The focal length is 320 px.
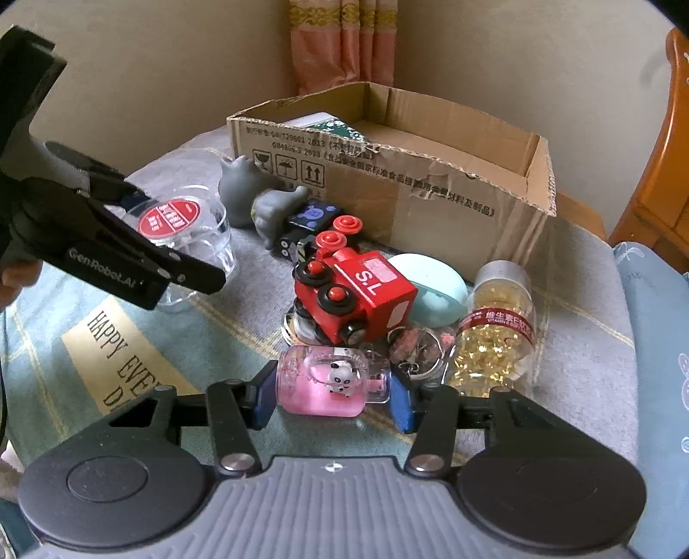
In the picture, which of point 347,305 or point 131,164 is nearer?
point 347,305

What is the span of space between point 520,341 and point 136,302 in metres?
0.181

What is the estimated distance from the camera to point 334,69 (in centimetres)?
59.4

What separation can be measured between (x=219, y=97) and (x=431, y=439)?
73.3cm

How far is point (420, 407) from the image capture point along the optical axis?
0.092 metres

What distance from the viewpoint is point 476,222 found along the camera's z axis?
179 millimetres

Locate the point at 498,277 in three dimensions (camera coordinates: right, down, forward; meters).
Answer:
(0.096, -0.010, 0.170)

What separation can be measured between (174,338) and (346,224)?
13.2cm

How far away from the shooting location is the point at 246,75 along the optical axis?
1.907 ft

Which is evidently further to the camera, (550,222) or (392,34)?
(392,34)

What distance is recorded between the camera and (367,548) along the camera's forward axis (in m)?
0.036

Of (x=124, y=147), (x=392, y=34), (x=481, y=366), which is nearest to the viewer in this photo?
(x=481, y=366)

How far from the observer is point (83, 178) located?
0.431ft

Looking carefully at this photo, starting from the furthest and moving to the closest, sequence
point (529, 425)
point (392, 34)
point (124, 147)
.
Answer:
point (392, 34) → point (124, 147) → point (529, 425)

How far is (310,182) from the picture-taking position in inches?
9.01

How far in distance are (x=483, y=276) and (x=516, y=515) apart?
0.532 feet

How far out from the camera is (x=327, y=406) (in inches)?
4.81

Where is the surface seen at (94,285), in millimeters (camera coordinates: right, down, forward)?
(-101, -4, 108)

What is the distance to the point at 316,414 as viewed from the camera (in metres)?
0.124

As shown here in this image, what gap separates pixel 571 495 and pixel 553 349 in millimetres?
181

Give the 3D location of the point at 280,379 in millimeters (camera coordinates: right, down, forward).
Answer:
(-22, 34, 124)
